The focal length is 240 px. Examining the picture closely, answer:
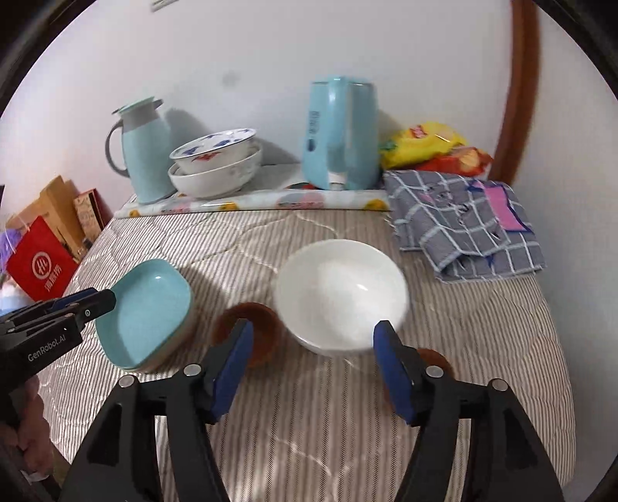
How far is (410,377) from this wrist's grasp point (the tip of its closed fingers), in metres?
0.067

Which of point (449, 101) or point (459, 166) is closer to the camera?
point (459, 166)

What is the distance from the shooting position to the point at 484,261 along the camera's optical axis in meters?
0.286

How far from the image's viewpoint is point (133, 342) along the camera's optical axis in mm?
220

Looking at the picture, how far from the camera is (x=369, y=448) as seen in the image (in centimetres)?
16.2

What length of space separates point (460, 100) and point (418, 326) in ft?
1.663

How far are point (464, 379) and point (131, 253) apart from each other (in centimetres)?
53.4

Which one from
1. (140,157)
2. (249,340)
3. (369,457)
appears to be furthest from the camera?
(140,157)

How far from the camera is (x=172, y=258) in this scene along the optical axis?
0.327m

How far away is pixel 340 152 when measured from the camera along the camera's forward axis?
30.6 cm

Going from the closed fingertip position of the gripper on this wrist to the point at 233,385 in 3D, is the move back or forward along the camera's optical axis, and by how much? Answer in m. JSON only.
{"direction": "back", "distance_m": 0.052}

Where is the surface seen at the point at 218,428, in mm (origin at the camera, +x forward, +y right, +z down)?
(175, -92, 159)

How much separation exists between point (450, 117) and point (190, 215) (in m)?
0.599

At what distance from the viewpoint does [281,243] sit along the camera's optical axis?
33.8 centimetres

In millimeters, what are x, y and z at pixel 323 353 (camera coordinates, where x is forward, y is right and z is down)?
(185, 8, 74)

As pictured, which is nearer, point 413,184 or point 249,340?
point 249,340

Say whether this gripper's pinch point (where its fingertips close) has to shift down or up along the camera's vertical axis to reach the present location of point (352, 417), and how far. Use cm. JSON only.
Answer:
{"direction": "down", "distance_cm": 10.5}

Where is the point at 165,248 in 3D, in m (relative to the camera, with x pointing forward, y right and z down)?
(0.343, -0.249, -0.024)

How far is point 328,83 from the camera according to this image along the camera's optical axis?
25.9 centimetres

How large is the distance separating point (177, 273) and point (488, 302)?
405mm

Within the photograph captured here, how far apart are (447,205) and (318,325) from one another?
0.261 metres

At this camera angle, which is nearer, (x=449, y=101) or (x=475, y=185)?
(x=475, y=185)

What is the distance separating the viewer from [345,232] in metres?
0.349

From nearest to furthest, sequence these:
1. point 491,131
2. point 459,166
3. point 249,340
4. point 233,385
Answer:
point 233,385, point 249,340, point 459,166, point 491,131

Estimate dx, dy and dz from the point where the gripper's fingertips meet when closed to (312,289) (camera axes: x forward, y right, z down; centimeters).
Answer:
(12.2, -0.3, -0.9)

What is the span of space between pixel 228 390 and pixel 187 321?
181 millimetres

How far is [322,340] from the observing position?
201mm
